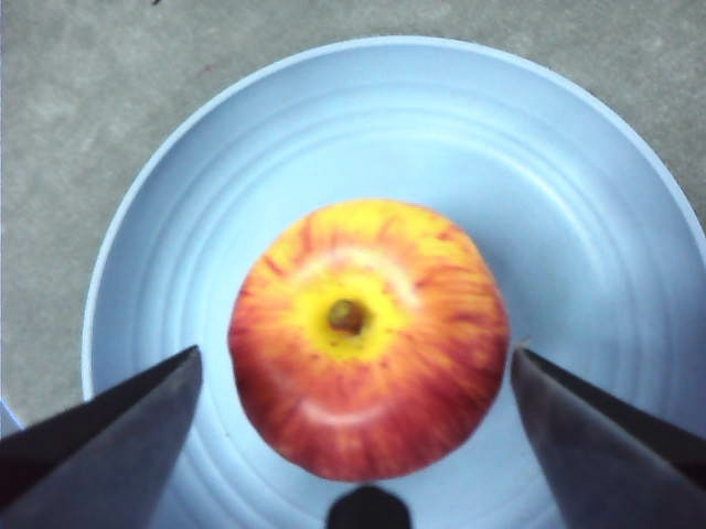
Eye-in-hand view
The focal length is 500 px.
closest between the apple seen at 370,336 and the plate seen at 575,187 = apple
